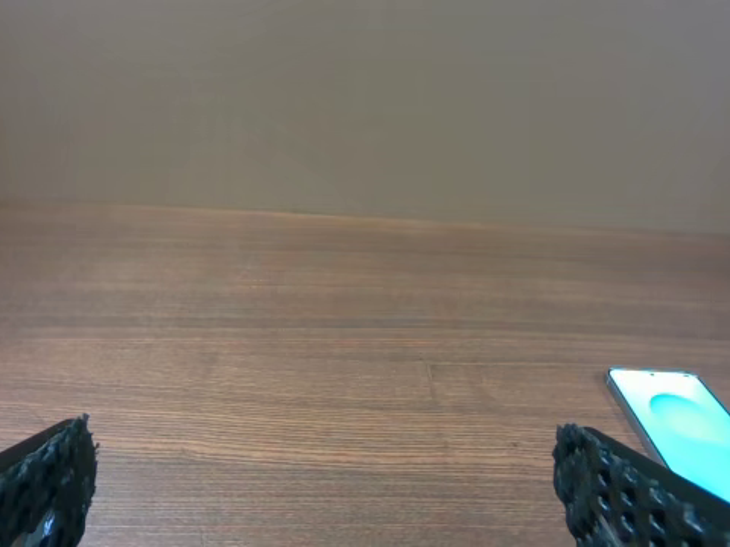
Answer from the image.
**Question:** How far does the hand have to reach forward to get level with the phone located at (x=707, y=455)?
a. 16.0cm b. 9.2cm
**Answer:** a.

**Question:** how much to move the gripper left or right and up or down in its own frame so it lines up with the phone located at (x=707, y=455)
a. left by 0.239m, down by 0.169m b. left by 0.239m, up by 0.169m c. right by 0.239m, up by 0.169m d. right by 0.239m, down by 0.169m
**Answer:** d.

